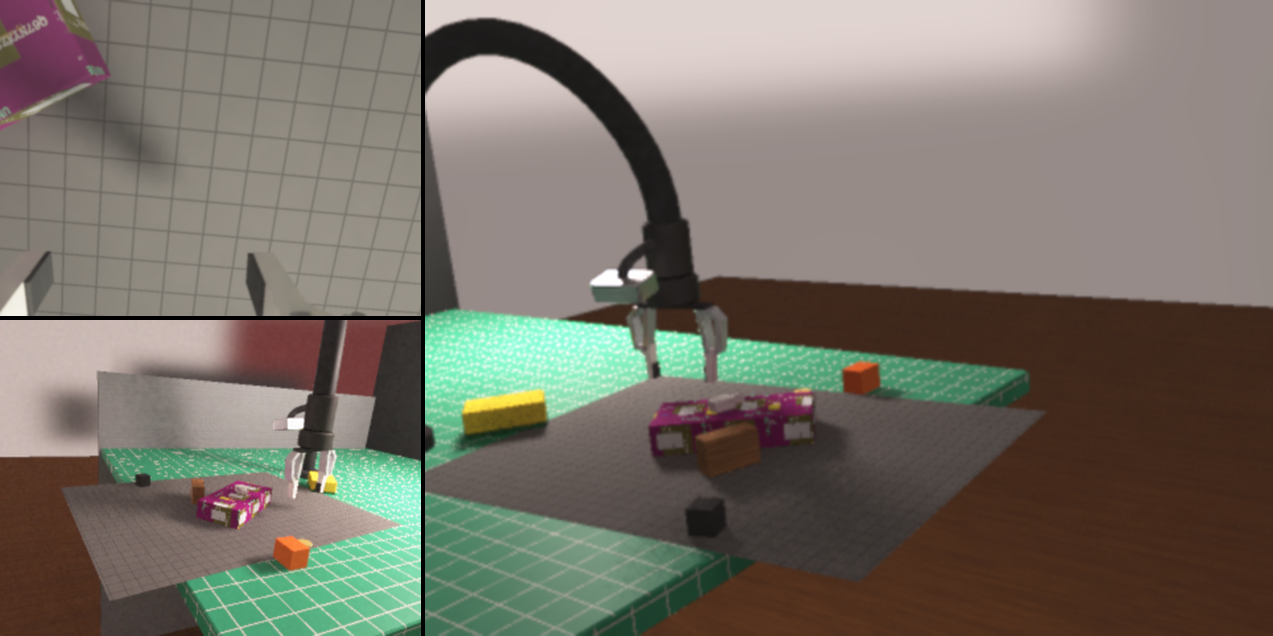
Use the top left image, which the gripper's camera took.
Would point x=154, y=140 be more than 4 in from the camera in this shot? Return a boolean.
True
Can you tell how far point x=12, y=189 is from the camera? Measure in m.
The distance from the camera to point x=12, y=189 is 0.158 m.
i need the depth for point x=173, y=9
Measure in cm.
Seen from the camera, point x=173, y=9 lies at a depth of 14.7 cm.
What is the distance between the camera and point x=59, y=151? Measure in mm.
The camera sees point x=59, y=151 at a depth of 156 mm.
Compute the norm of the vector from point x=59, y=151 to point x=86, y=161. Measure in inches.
A straight line from point x=59, y=151 to point x=86, y=161 would be 0.5 in long.
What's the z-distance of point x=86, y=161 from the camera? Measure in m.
In this image, the depth of point x=86, y=161 is roughly 0.158 m.
